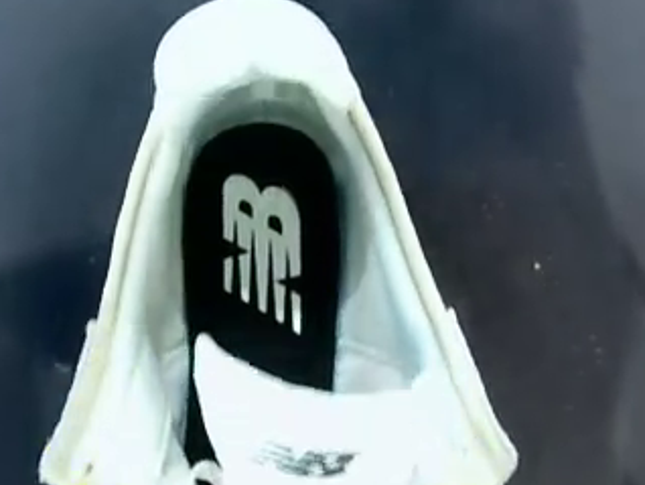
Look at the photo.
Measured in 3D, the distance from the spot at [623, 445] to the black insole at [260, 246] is 9.6 inches.
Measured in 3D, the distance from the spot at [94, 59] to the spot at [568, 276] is 11.8 inches.
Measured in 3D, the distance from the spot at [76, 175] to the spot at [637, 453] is 14.8 inches.
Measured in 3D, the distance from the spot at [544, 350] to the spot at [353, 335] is 4.7 inches.
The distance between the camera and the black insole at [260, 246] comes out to 6.3 inches.
